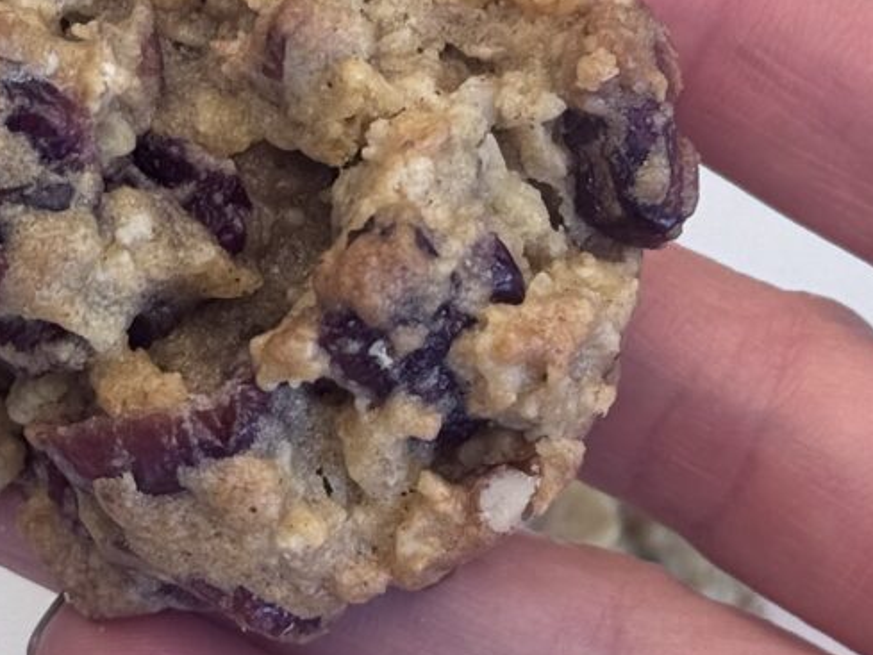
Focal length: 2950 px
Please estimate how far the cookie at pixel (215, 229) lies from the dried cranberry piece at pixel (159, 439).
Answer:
0.017 meters
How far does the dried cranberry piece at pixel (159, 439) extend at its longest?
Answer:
0.016 meters
